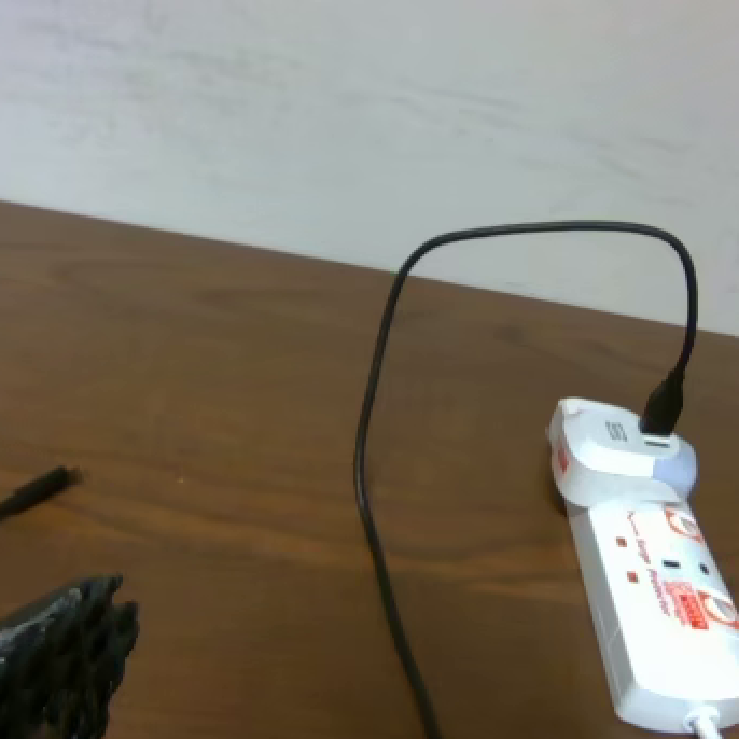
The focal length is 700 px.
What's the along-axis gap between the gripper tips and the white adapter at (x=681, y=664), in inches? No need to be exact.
~5in

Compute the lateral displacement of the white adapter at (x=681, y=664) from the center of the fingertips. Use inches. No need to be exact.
4in right

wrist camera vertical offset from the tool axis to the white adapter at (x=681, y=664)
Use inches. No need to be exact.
6in down

